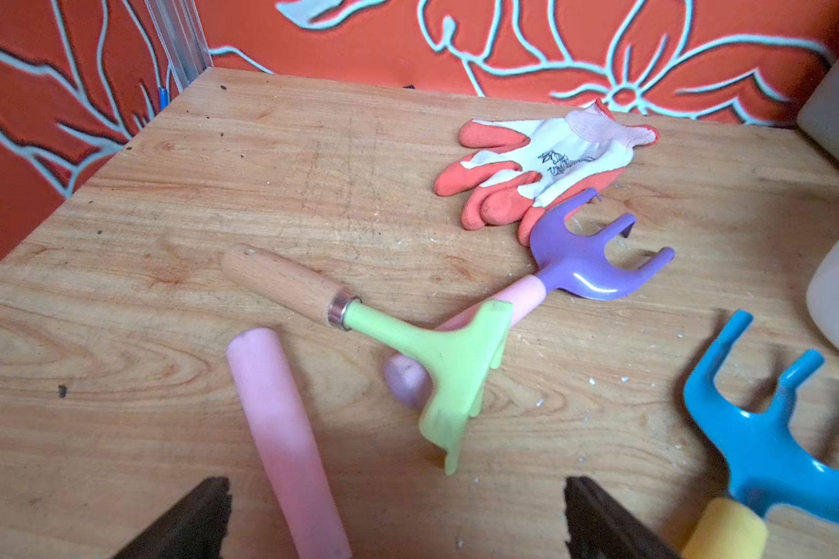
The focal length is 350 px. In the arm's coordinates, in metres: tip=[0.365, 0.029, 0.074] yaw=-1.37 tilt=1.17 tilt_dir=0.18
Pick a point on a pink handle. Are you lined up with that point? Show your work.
Pink handle: at (256, 357)
Going straight down, the gripper lands at: (386, 529)
Gap right in the image: about -0.061 m
Gap up in the image: about 0.059 m
Image right, in the arm's axes = (cos(yaw), sin(yaw)) = (cos(-1.37), sin(-1.37)) = (0.199, -0.980)
Image up, in the arm's axes = (-sin(yaw), cos(yaw)) = (0.980, 0.199)
Move = gap right * image right + gap up * image up = -0.061 * (0.199, -0.980) + 0.059 * (0.980, 0.199) = (0.046, 0.072) m
Target = tip + move = (0.365, 0.029) + (0.046, 0.072) = (0.411, 0.101) m
Distance to move = sqrt(0.046^2 + 0.072^2) = 0.085 m
Lined up (within 0.02 m)? 0.085 >= 0.02, so no
